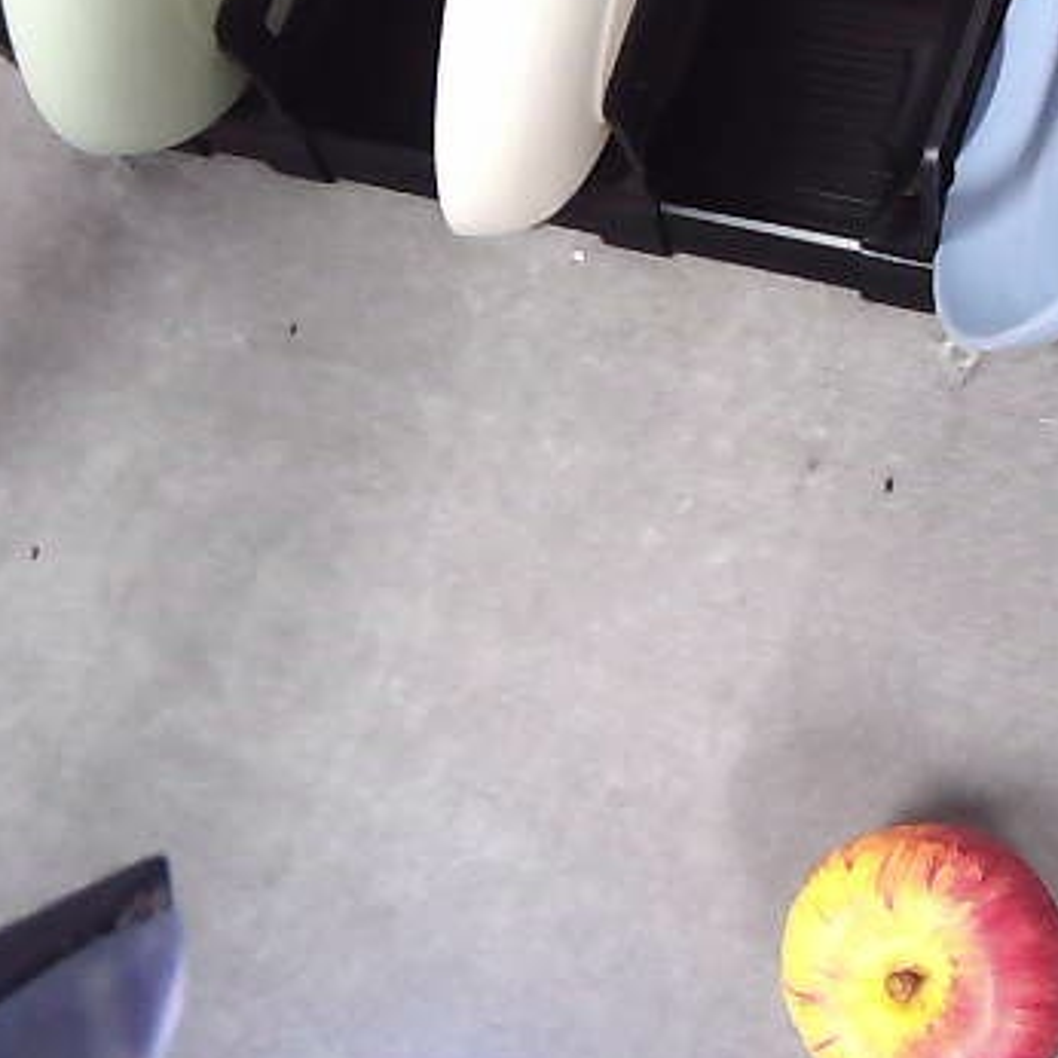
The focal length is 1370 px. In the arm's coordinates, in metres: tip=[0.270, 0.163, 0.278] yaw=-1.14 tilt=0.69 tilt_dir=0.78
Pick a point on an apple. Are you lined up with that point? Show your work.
Apple: at (931, 964)
Going straight down, the gripper lands at: (918, 977)
Gap right in the image ≈ 0.008 m
Gap up in the image ≈ 0.002 m
Image right, in the arm's axes = (cos(yaw), sin(yaw)) = (cos(-1.14), sin(-1.14)) = (0.418, -0.909)
Image up, in the arm's axes = (-sin(yaw), cos(yaw)) = (0.909, 0.418)
Move = gap right × image right + gap up × image up = 0.008 × (0.418, -0.909) + 0.002 × (0.909, 0.418) = (0.005, -0.006) m
Goal = tip + move = (0.270, 0.163) + (0.005, -0.006) = (0.275, 0.157) m
Distance to move = √(0.005² + (-0.006)²) = 0.008 m
Lined up (within 0.02 m)? 0.008 < 0.02, so yes
